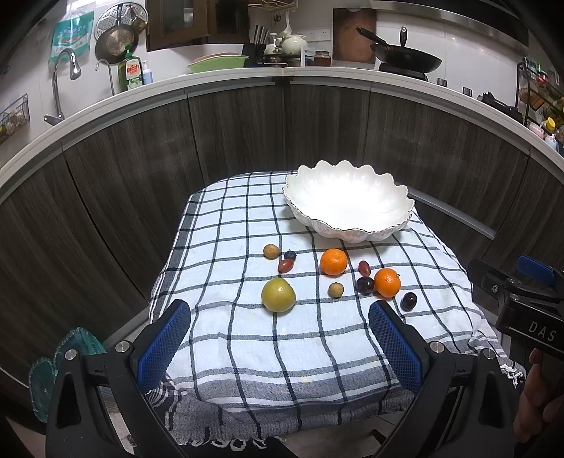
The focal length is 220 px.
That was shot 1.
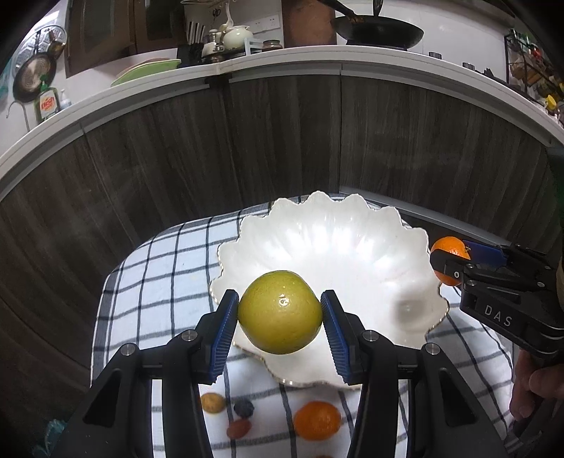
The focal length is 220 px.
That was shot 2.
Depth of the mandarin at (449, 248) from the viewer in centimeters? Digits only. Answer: 14.3
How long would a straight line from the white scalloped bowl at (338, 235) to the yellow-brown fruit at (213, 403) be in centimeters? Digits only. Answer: 29.0
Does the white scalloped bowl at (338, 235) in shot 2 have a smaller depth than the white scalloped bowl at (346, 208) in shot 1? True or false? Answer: True
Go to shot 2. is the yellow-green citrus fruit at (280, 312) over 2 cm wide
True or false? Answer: True
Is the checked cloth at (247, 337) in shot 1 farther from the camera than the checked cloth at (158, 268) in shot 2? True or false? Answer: False
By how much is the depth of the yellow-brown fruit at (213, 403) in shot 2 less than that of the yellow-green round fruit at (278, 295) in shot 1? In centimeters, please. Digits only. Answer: 10.9
